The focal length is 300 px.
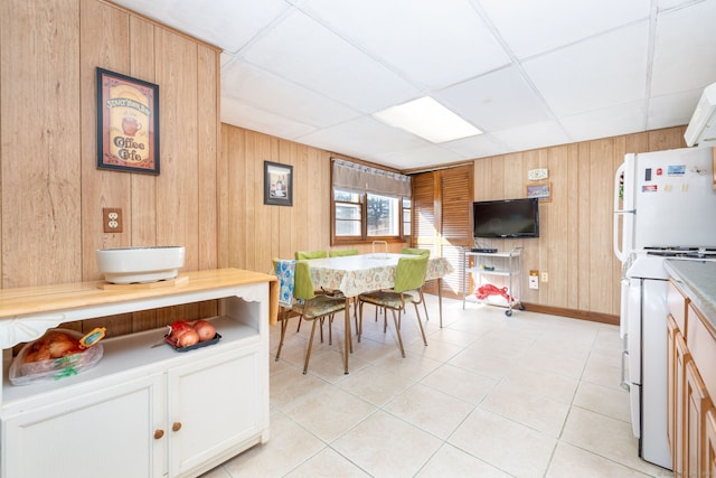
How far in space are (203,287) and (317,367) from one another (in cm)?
149

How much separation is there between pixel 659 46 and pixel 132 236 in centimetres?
320

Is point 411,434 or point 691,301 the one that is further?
point 411,434

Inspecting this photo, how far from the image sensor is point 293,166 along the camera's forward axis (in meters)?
3.92

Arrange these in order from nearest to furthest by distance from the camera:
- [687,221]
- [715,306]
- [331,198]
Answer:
[715,306], [687,221], [331,198]

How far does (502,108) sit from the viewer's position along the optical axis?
276 centimetres

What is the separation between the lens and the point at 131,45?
1.56 metres

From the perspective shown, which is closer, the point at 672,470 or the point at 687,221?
the point at 672,470

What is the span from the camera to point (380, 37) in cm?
179

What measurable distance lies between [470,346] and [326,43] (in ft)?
9.19

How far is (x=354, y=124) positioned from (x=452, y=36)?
157cm

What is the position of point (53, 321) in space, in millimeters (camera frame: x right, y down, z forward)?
(-1012, 275, 1010)

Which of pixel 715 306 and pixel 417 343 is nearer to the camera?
pixel 715 306

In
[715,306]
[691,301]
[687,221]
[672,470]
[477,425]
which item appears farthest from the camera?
[687,221]

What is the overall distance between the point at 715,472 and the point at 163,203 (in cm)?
227

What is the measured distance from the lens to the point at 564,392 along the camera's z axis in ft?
6.95

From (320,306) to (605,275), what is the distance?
11.5ft

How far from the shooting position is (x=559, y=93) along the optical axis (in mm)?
2479

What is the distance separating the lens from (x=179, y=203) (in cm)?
171

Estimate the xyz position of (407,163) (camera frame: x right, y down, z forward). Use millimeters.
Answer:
(829, -1248, 5066)

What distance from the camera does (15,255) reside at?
126cm

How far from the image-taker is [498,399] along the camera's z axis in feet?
6.68

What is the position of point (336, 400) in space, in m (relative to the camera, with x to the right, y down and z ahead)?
(-0.15, 1.08, 2.04)
